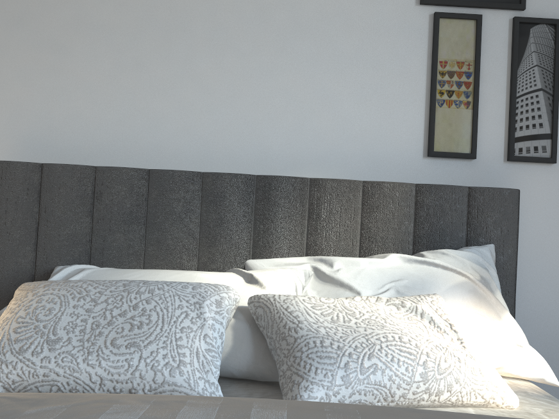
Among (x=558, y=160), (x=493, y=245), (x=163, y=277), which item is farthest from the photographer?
(x=558, y=160)

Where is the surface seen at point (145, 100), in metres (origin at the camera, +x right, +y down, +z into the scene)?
(-0.46, -0.38, 1.97)

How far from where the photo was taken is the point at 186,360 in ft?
3.55

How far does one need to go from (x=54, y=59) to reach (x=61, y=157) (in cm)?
34

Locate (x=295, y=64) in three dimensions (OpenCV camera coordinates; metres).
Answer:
(0.05, -0.50, 1.97)

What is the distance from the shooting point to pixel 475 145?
6.33 feet

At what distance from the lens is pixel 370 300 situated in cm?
135

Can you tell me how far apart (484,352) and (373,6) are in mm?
1216

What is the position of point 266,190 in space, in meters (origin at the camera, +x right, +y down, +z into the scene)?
(-0.04, -0.06, 1.79)

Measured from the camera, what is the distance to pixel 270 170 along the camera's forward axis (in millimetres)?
1955

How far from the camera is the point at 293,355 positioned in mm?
1117

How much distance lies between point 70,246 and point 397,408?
1224mm

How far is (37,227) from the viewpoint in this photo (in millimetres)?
1802

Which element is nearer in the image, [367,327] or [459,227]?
[367,327]

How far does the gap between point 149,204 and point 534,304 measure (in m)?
1.33

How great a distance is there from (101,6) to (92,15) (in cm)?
4

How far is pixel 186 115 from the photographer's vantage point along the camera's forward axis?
1.97 m

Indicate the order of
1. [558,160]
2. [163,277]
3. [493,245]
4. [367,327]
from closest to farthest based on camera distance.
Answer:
1. [367,327]
2. [163,277]
3. [493,245]
4. [558,160]

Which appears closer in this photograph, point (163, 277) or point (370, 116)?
point (163, 277)

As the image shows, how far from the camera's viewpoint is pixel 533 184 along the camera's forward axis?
1.94 meters

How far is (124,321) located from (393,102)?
4.03 ft

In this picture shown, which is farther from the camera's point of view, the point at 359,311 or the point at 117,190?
the point at 117,190

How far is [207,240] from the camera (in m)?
1.79
